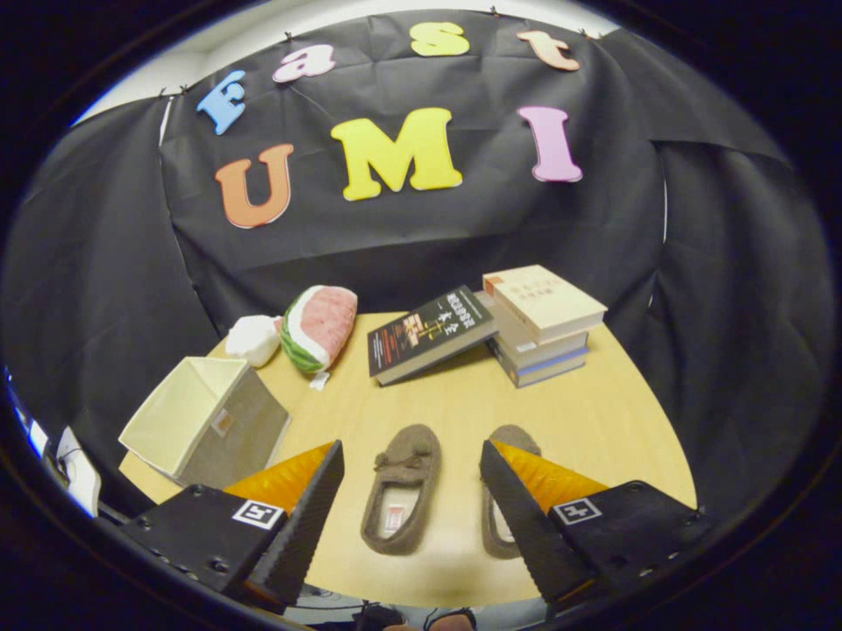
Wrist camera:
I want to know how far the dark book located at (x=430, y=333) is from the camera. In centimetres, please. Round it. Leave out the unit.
55
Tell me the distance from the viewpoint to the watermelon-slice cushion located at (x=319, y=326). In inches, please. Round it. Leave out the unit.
23
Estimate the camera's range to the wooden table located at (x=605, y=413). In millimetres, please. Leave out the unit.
372
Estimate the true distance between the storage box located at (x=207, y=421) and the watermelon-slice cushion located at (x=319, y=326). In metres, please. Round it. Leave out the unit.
0.35
